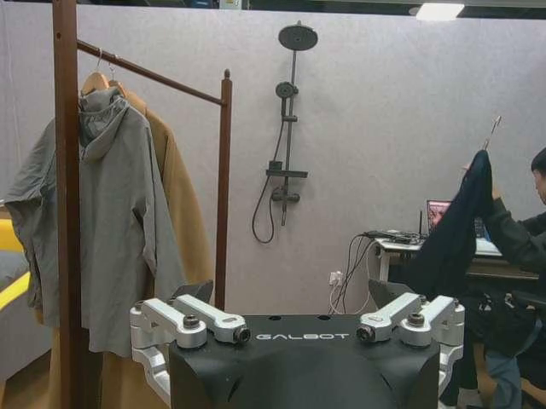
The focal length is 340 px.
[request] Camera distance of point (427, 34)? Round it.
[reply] ~84 in
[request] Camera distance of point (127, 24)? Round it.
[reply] ~89 in
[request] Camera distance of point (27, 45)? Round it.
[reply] ~91 in
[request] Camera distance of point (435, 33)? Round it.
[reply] ~84 in
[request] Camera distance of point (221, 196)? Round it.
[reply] ~59 in
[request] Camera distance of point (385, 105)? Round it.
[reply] ~87 in
